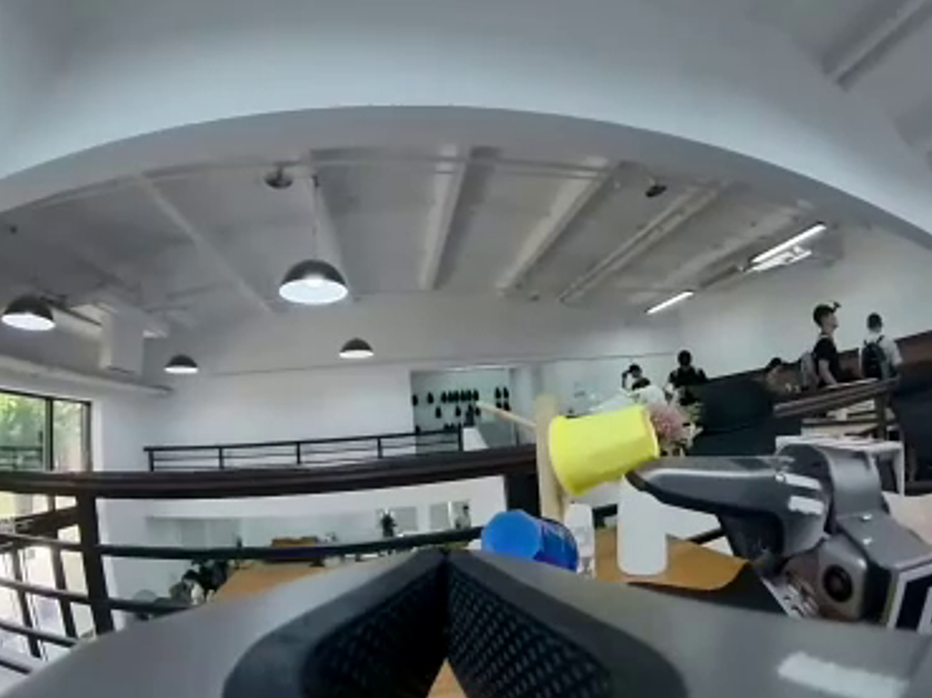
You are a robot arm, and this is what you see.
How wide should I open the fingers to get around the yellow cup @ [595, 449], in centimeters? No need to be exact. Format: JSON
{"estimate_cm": 6}
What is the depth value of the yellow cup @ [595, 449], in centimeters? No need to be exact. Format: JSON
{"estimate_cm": 29}
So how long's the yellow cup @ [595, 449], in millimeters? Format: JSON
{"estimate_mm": 82}
